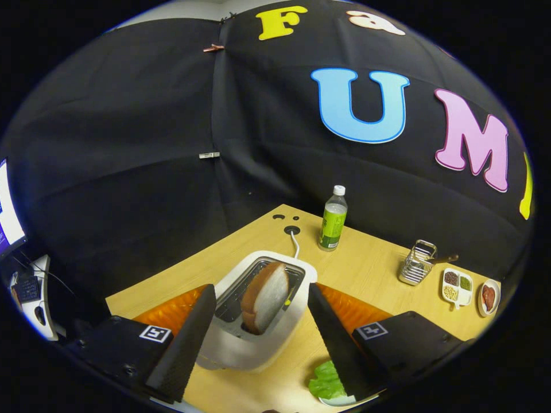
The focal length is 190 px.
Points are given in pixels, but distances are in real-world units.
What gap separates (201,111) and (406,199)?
3.000 feet

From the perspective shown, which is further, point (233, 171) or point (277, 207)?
point (233, 171)

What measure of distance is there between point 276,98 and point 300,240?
65.2 cm

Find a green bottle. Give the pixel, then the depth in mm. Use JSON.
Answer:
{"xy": [333, 219], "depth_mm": 503}

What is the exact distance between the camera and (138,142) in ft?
1.724

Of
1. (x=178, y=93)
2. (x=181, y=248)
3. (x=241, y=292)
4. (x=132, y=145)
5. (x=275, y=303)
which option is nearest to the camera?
(x=275, y=303)

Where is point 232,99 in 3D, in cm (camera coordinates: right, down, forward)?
(-19.6, -59.2, 74.7)

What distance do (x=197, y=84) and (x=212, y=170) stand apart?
495mm

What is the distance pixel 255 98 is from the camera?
2.351ft

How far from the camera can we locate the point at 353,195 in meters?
0.666

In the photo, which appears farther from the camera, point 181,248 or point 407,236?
point 181,248

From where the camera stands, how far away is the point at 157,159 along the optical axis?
24.23 inches

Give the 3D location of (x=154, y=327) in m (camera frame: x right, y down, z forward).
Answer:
(-0.058, 0.067, 0.058)

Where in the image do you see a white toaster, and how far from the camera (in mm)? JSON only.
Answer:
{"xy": [257, 352], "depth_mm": 141}

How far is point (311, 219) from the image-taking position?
729 mm

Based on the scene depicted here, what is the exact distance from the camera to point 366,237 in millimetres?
613

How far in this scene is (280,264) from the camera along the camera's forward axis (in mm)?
220

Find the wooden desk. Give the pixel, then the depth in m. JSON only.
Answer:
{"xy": [373, 269], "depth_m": 0.462}

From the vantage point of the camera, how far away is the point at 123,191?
533mm

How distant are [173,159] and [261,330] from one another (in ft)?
2.465
